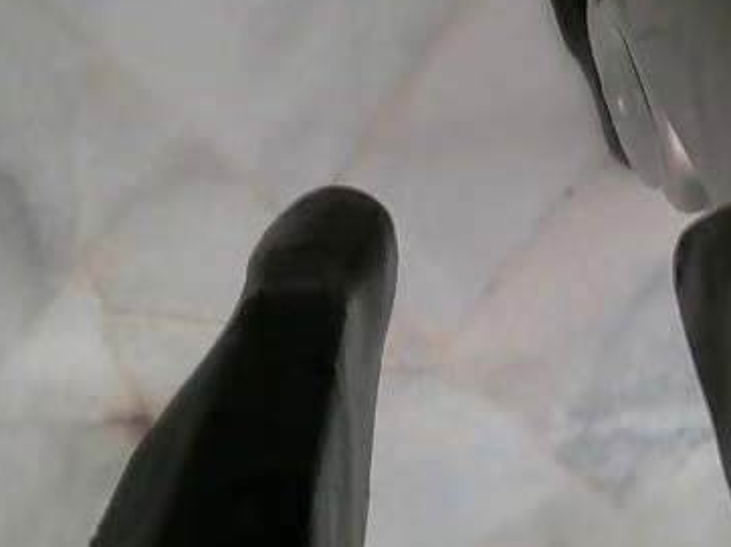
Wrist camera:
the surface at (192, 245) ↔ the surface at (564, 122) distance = 298 mm
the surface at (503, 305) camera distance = 626 mm
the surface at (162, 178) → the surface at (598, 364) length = 362 mm
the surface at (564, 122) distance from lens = 572 mm
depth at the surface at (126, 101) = 622 mm
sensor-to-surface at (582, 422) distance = 648 mm
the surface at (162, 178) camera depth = 637 mm
